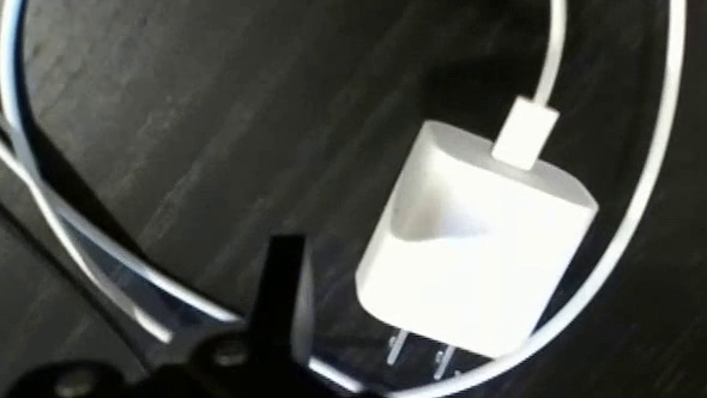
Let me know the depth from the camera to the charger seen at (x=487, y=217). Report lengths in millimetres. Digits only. 189
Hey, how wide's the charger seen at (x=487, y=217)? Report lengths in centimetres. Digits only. 4.2
